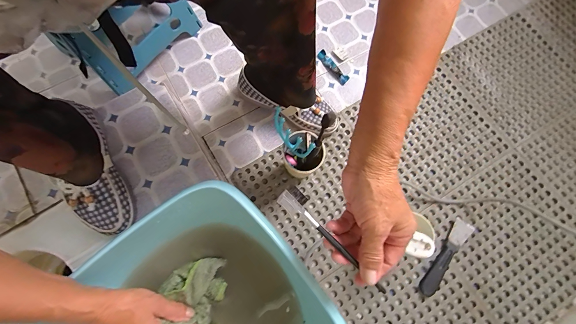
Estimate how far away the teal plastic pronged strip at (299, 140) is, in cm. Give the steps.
Edges: (275, 108), (314, 148)
Actual span ~ 9.4 cm
Span in the image = sqrt((314 - 275)**2 + (148 - 108)**2) = 56 px
Focal length ~ 260 px
Depth = focal length * actual span / span in the image = 260 * 9.4 / 56 = 43.6 cm
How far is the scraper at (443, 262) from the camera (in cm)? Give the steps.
Edges: (466, 222), (422, 294)
Actual span ~ 17.0 cm
Span in the image = sqrt((466 - 422)**2 + (294 - 222)**2) = 84 px
Depth = focal length * actual span / span in the image = 260 * 17.0 / 84 = 52.6 cm
